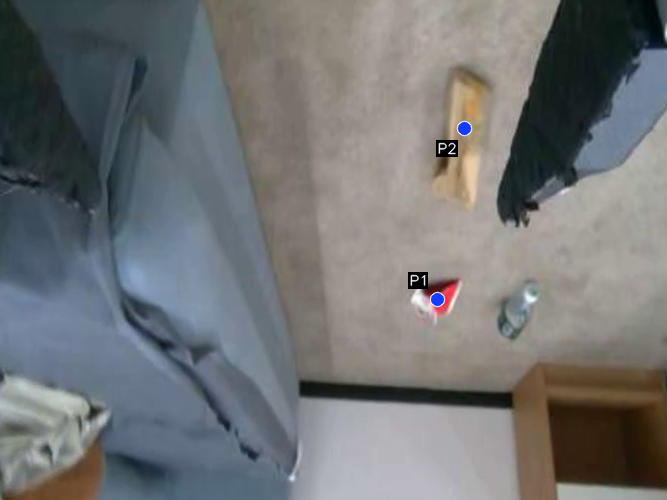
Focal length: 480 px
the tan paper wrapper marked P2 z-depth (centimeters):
65.2
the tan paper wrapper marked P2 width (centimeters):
5.6
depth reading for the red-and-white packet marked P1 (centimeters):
115.6
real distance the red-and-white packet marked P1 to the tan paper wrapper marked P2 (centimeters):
56.7
